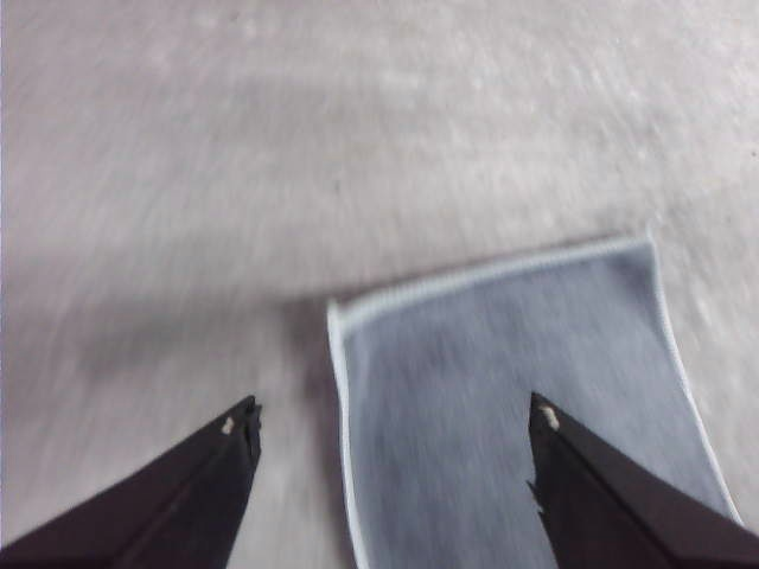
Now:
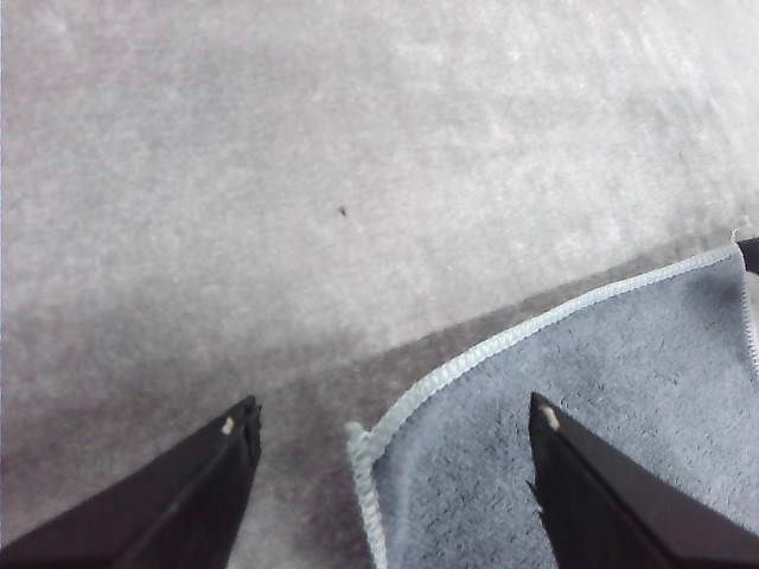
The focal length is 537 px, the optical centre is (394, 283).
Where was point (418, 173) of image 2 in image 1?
[393, 166]
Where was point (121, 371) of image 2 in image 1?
[191, 272]
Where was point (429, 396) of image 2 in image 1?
[388, 315]
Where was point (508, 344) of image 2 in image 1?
[452, 290]
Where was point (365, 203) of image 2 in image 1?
[353, 183]
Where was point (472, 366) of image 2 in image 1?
[423, 302]
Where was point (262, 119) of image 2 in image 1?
[285, 123]
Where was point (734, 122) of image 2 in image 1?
[674, 143]
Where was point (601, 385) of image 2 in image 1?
[524, 330]
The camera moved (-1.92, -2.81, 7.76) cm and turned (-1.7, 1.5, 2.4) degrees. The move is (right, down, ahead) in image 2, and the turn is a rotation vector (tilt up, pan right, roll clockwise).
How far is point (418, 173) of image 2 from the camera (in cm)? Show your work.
Match in image 1: (393, 166)
Lens distortion: small
With the camera's turn undone = (393, 166) rotated by (1.7, -1.5, -2.4) degrees = (374, 150)
Parallax in x = 374 − 418 = -44 px
Pixels from centre = 374 − 394 = -20 px
Depth = (focal length × move right − pixels from centre × move ahead) / parallax = (537 × (-1.92) − (-20) × 7.76) / (-44) = (-1031.04 − (-155.2)) / (-44) = -875.84 / (-44) = 19.9 cm
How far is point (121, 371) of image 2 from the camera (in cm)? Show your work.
Match in image 1: (191, 272)
Lens distortion: small
With the camera's turn undone = (191, 272) rotated by (1.7, -1.5, -2.4) degrees = (174, 265)
Parallax in y = 265 − 371 = -106 px
Pixels from centre = 265 − 283 = -18 px
Depth = (focal length × move down − pixels from centre × move ahead) / parallax = (537 × (-2.81) − (-18) × 7.76) / (-106) = (-1508.97 − (-139.68)) / (-106) = -1369.29 / (-106) = 12.9 cm
